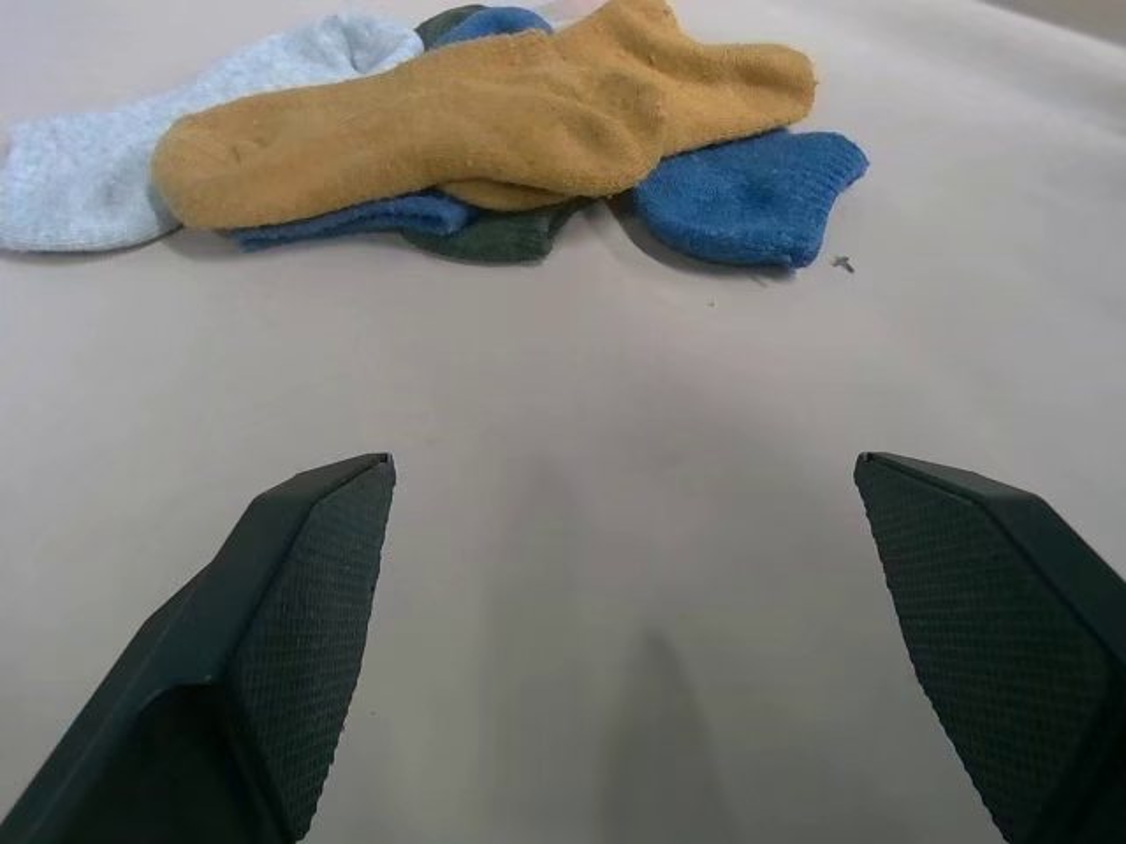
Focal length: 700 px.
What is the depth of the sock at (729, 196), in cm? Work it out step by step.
Physical size ≈ 6.8 cm
Opposite edges: (634, 193), (832, 200)
Size in pixels = √((832 - 634)² + (200 - 193)²) = 198 px
Depth = focal length × physical size / size in pixels = 700 × 6.8 / 198 = 24.0 cm
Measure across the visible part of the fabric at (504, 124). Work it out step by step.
Physical size ≈ 24.2 cm
Opposite edges: (175, 212), (790, 49)
Size in pixels = √((790 - 175)² + (212 - 49)²) = 636 px
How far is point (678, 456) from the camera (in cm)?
17.2
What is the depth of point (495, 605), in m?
0.15
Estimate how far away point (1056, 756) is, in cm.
6.2
